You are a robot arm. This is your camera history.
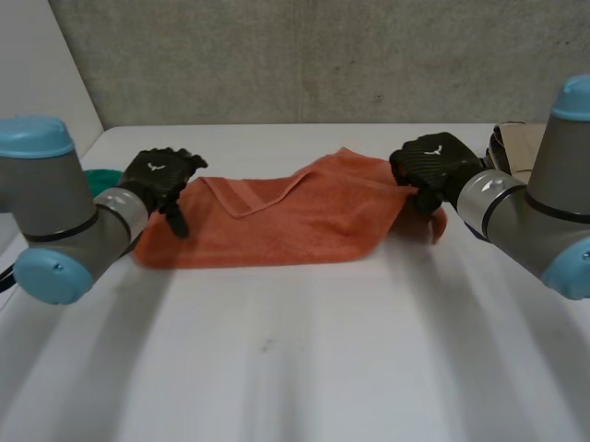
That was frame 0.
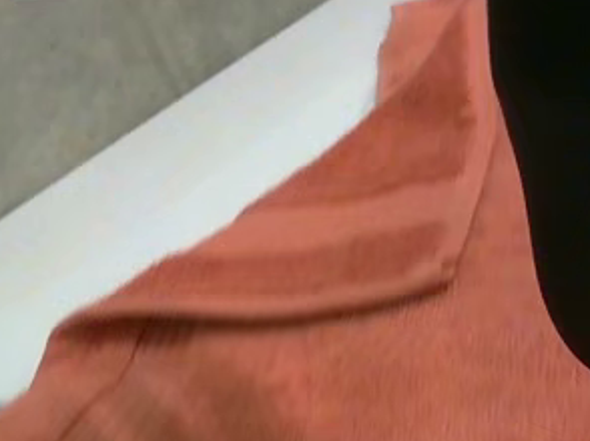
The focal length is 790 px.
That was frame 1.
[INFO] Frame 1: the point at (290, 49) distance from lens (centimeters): 62.3
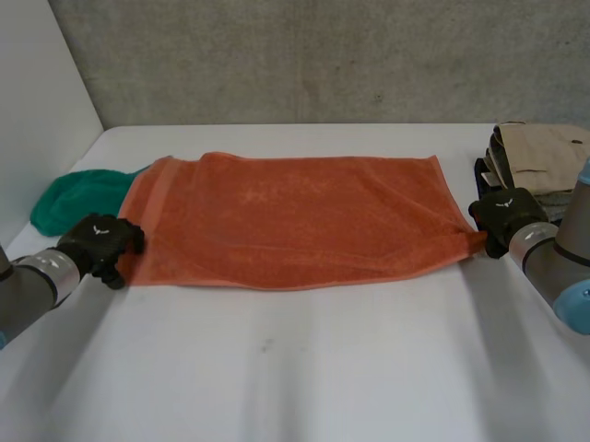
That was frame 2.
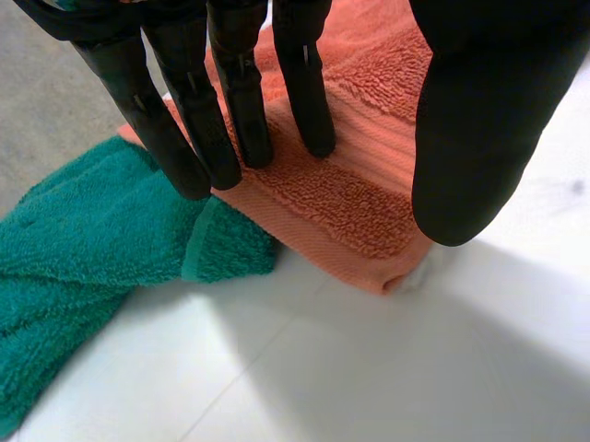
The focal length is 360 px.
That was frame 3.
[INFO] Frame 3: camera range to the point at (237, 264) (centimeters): 15.8
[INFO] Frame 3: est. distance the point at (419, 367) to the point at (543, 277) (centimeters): 4.5
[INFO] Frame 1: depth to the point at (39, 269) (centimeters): 46.5
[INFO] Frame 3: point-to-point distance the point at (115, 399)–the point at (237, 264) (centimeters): 8.2
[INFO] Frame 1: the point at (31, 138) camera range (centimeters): 58.4
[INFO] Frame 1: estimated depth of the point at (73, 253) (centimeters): 46.5
